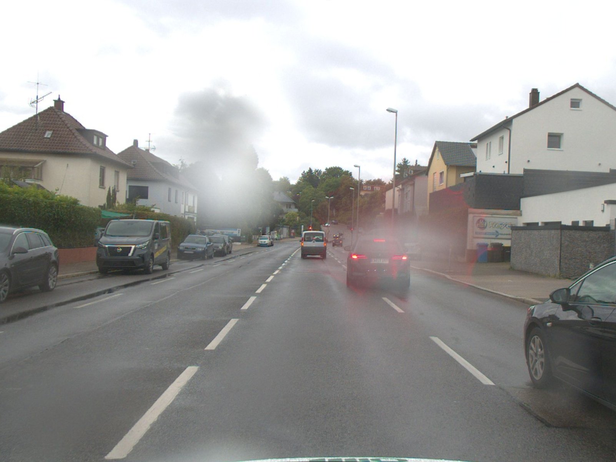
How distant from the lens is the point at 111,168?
163ft

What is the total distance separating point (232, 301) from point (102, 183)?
3751cm

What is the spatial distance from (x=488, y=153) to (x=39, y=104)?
34.4 metres

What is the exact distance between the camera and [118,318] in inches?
448

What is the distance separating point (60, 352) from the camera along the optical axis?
8.11 metres

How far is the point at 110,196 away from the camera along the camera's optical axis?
4436 cm

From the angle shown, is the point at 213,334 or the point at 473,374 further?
the point at 213,334

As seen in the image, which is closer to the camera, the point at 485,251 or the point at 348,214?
the point at 348,214

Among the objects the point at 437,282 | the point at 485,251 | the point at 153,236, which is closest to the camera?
the point at 437,282

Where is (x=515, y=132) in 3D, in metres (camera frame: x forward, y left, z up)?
(42.95, -14.51, 6.54)

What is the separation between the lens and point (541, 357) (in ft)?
21.1

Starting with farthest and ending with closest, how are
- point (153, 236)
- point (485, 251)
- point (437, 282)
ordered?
point (485, 251) → point (153, 236) → point (437, 282)

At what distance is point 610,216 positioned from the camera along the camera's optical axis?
22.2m

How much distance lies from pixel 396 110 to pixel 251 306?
34253 millimetres

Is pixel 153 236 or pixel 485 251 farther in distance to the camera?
pixel 485 251

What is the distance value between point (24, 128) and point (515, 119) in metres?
35.7

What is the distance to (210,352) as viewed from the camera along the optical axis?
812cm

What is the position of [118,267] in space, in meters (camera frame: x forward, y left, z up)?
(22.12, 6.69, -1.22)

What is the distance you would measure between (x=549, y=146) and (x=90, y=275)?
32457mm

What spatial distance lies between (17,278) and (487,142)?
41935 mm

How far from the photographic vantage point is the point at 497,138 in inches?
1837

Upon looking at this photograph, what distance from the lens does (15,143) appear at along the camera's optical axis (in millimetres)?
45586

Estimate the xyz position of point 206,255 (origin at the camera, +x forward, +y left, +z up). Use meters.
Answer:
(38.13, 6.21, -1.40)
